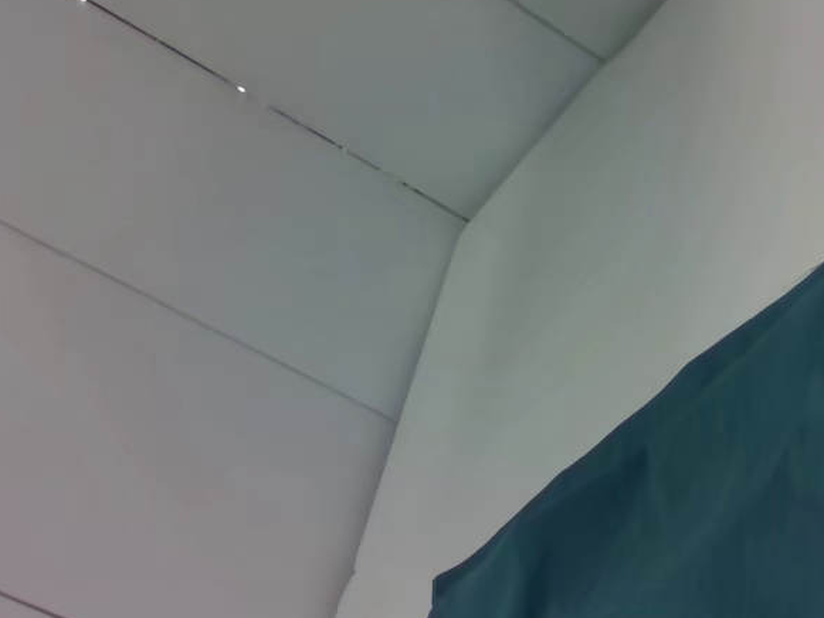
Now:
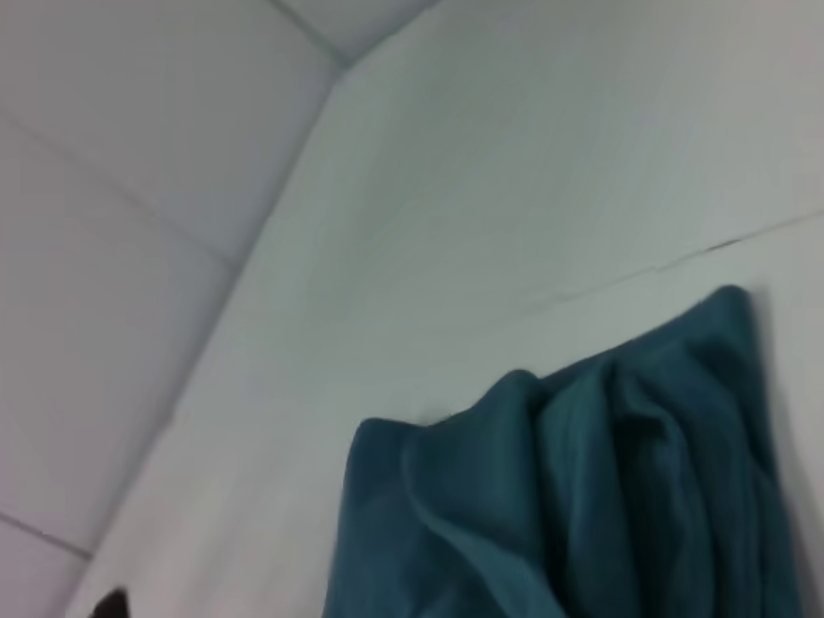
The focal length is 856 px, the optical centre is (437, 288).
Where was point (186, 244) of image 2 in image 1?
[347, 404]
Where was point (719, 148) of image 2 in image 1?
[782, 189]
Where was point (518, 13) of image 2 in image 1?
[601, 136]
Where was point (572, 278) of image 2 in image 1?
[676, 337]
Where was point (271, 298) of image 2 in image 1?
[426, 436]
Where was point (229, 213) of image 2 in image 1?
[381, 371]
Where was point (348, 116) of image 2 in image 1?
[472, 264]
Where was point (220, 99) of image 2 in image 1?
[360, 273]
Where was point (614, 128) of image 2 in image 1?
[693, 201]
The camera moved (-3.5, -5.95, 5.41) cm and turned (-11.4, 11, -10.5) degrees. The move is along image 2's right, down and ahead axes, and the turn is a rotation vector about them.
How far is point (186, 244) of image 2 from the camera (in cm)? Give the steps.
Match in image 1: (347, 404)
Lens distortion: small
Corrected for the turn = (347, 404) rotated by (11.4, -11, 10.5) degrees = (172, 200)
Shift in y = 200 - 244 = -44 px
Pixels from centre = 200 - 288 = -88 px
Depth = (focal length × move down - pixels from centre × move ahead) / shift = (856 × (-5.95) - (-88) × 5.41) / (-44) = (-5093.2 - (-476.08)) / (-44) = -4617.12 / (-44) = 104.9 cm
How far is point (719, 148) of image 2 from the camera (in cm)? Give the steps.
Match in image 1: (782, 189)
Lens distortion: small
Corrected for the turn = (782, 189) rotated by (11.4, -11, 10.5) degrees = (639, 71)
Shift in x = 639 - 719 = -80 px
Pixels from centre = 639 - 437 = 202 px
Depth = (focal length × move right - pixels from centre × move ahead) / shift = (856 × (-3.5) - 202 × 5.41) / (-80) = (-2996 - 1092.82) / (-80) = -4088.82 / (-80) = 51.1 cm
